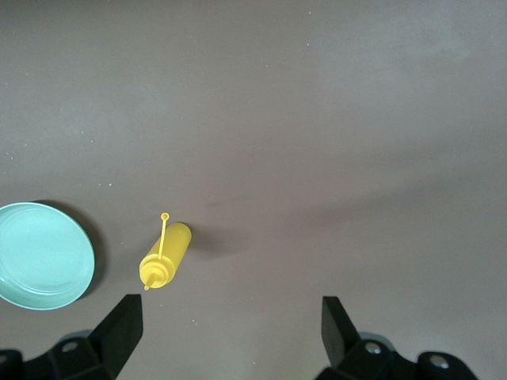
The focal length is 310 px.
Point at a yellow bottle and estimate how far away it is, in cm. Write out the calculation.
Position in the image: (165, 256)
Edges: (151, 249), (180, 262)
Span in pixels = √((180 − 151)² + (262 − 249)²) = 32 px
Real span ≈ 4.5 cm
Depth = focal length × real span ÷ span in pixels = 310 × 4.5 ÷ 32 = 43.6 cm
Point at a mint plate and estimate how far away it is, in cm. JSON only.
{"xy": [40, 253], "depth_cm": 53.9}
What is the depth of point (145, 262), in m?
0.402
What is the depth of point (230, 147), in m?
0.510
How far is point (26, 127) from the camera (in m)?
0.497
